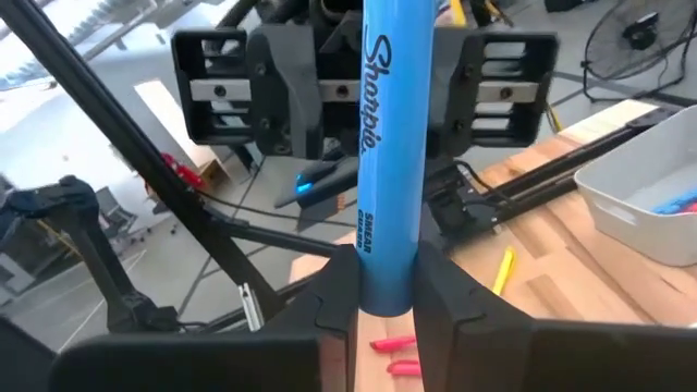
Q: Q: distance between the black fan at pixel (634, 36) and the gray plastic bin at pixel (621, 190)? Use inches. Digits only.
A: 88.7
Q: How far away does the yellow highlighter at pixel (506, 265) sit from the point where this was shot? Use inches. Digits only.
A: 19.3
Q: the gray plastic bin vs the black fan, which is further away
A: black fan
